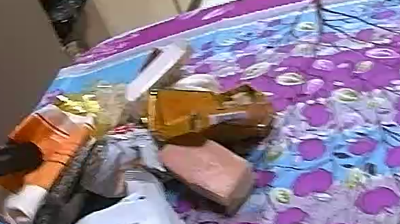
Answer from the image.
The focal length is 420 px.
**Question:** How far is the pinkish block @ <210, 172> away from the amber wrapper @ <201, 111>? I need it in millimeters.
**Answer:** 42 millimeters

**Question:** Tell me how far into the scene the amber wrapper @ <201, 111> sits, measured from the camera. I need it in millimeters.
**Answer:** 264 millimeters

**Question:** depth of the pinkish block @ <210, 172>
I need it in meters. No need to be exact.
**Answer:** 0.25 meters

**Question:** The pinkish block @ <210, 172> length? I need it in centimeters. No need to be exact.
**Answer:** 6 centimeters

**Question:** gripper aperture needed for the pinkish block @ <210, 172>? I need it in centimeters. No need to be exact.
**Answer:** 3 centimeters

